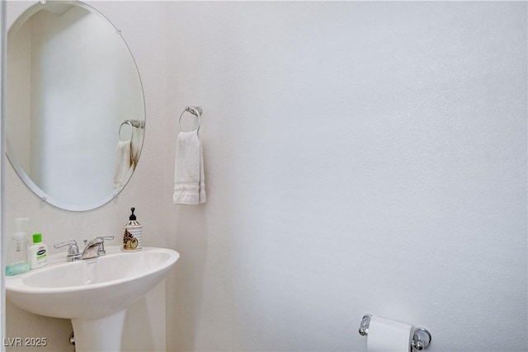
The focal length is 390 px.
the folded towel at column 189, row 170 z-depth (feet): 5.4
3D dist the soap dispenser at column 17, row 251 to the surface at column 443, row 81 (feet): 4.9
lens-to-decorative bottle at column 132, row 234 distance (feet): 5.4
range to the surface at column 443, row 81 (feet): 3.9
the soap dispenser at column 17, row 251 range from camera (feet): 4.3
the surface at column 452, row 38 vs the surface at column 289, row 194 closest: surface at column 452, row 38
dist the surface at column 382, row 197 to the chrome fixture at column 88, row 251 (feet): 3.6
